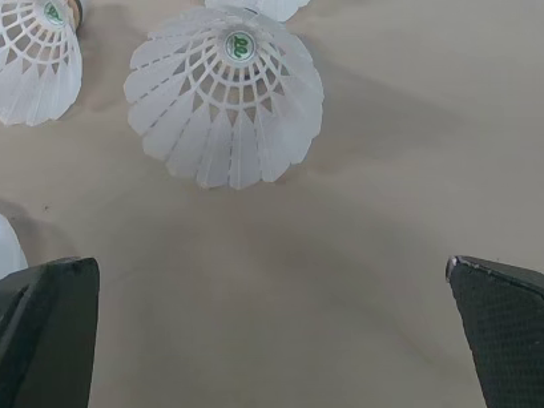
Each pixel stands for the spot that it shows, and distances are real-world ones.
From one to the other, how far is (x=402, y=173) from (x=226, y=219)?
0.059 metres

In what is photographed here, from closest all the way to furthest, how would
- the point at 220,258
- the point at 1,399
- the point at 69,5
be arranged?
the point at 1,399 → the point at 220,258 → the point at 69,5

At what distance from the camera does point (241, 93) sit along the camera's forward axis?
7.53 inches

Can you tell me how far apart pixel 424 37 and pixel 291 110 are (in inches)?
2.87

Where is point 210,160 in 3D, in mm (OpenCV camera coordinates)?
(-22, -15, 184)

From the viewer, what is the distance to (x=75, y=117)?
8.09 inches

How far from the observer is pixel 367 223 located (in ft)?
0.531

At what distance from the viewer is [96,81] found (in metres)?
0.218

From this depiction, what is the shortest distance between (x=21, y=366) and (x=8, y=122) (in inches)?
6.81

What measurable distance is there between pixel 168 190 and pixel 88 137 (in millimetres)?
46

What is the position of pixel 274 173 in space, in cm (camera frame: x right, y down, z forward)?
(0.0, -1.0, 17.9)

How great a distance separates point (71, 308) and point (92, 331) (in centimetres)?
1.4

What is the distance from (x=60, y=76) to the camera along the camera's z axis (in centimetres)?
20.9

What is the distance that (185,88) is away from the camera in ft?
0.648

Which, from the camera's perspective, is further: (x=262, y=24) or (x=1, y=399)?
(x=262, y=24)

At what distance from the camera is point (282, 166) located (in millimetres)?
180

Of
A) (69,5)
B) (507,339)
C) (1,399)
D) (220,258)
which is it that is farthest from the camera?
(69,5)

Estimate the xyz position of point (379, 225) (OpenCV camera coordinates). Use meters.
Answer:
(0.032, 0.007, 0.161)

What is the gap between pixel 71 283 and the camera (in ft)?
0.252

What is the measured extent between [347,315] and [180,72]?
0.380ft

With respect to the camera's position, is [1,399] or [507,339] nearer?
[1,399]

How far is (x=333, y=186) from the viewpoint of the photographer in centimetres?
17.4
